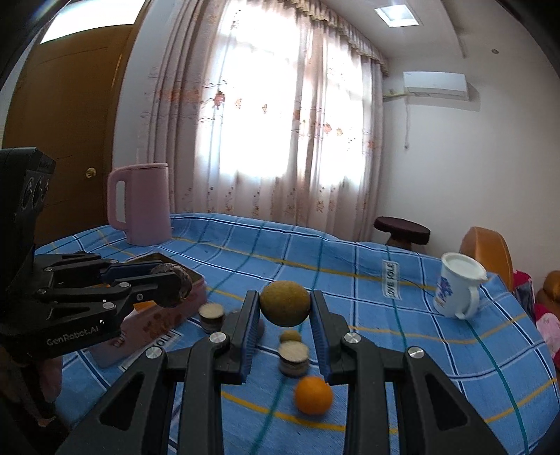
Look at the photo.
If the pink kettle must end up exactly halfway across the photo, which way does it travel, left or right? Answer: right
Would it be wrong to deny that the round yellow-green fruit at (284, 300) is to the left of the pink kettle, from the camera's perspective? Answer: no
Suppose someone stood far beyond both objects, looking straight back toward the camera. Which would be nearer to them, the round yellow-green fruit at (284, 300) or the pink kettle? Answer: the pink kettle
